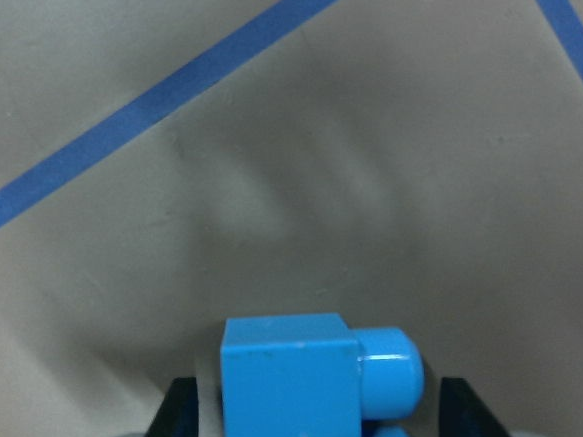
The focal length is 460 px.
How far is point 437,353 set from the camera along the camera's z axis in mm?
159

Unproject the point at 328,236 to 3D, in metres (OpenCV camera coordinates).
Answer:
(0.012, 0.006, 0.154)

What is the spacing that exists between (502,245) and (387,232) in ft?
0.132

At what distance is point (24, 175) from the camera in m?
0.146

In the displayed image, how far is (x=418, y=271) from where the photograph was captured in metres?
0.157

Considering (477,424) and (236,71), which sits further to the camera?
(236,71)

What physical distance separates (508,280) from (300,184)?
3.11 inches

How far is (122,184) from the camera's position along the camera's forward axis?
148 mm

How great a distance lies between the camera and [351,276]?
0.511ft

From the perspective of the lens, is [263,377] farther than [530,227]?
No

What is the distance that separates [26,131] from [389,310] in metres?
0.131

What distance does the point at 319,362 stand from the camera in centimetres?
12.4

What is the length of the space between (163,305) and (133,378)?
1.03 inches

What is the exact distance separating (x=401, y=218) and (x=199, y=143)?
71mm

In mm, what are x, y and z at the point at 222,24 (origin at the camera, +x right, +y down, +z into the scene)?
(-22, -62, 148)

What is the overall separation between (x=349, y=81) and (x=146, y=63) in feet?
0.214

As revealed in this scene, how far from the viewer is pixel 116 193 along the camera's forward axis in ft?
0.486

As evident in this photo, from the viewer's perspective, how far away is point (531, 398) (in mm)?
163

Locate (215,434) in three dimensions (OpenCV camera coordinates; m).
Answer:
(-0.026, 0.073, 0.154)

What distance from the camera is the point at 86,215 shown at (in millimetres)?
148

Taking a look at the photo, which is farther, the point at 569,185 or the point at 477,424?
the point at 569,185
